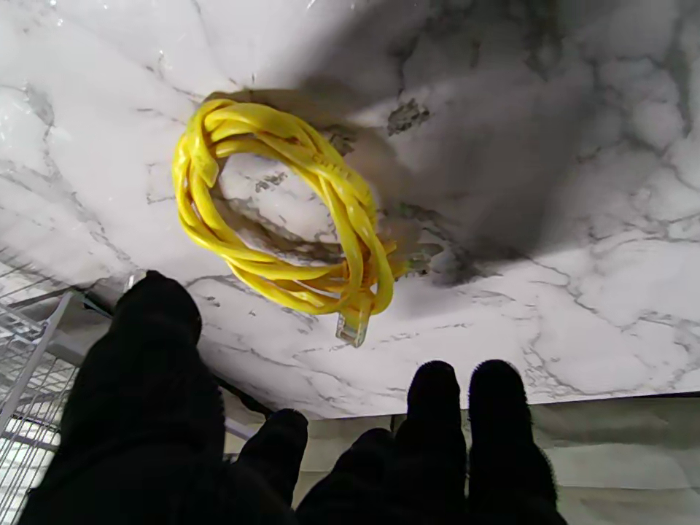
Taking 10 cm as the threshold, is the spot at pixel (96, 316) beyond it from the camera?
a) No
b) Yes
b
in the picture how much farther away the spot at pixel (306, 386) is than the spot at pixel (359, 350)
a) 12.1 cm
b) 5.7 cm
b
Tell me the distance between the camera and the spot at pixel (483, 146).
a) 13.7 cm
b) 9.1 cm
a
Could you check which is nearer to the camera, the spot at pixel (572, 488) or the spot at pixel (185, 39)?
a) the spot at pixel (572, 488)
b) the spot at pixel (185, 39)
b
